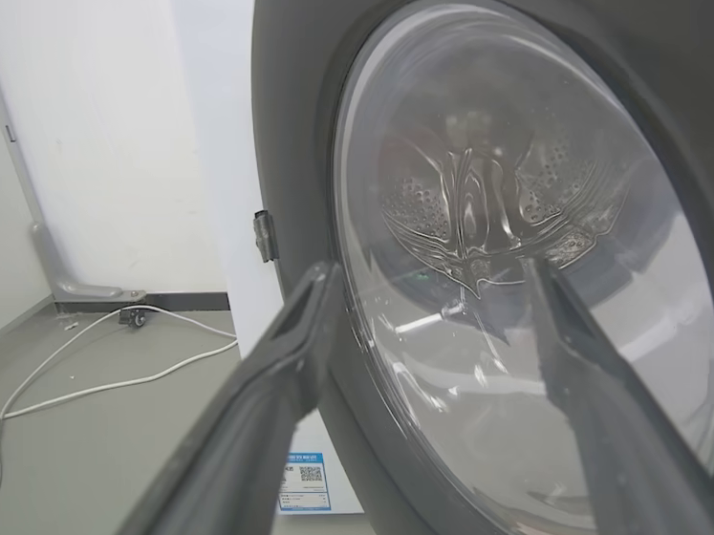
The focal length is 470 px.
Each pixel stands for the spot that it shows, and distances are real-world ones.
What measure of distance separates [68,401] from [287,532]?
22.71 inches

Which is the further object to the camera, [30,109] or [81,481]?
[30,109]

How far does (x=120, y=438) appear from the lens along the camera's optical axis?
90.5 cm

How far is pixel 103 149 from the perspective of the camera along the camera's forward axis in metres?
1.101

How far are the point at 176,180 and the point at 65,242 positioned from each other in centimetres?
34.1

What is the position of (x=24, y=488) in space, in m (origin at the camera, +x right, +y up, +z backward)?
(-0.518, -0.348, -0.829)

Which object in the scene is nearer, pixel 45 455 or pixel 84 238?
pixel 45 455

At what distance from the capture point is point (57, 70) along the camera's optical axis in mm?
1037

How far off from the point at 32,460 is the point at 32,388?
8.89 inches

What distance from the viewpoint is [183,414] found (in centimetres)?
93.7

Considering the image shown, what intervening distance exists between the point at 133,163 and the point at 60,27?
0.949 feet

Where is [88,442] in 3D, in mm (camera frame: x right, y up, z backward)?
(-459, -303, -904)

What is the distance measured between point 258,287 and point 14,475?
25.64 inches

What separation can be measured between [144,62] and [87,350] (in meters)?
0.644

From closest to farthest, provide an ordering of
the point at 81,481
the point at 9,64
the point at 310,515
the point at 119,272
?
the point at 310,515 < the point at 81,481 < the point at 9,64 < the point at 119,272

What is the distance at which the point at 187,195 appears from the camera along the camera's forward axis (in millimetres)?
1118

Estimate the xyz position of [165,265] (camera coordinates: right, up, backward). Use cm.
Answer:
(-45.0, 0.7, -121.8)

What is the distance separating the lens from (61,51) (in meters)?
1.016

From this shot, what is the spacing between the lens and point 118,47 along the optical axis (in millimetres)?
991

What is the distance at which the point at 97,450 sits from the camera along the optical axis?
0.884m

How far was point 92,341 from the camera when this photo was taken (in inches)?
47.05

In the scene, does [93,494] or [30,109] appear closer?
[93,494]

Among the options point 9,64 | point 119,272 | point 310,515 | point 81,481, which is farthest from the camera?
point 119,272
